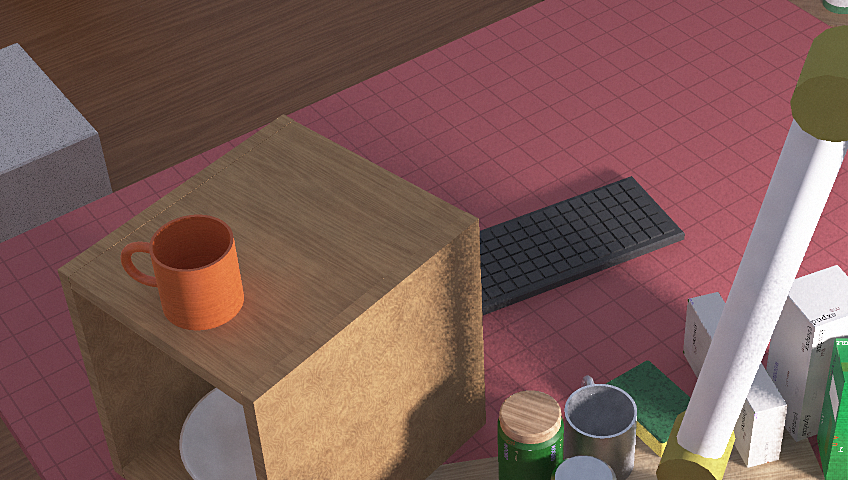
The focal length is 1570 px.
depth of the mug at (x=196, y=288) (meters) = 1.45
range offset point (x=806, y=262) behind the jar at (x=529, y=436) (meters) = 0.38
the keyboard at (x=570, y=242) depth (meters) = 1.99
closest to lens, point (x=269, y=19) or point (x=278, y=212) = point (x=278, y=212)
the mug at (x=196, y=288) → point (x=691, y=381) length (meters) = 0.65
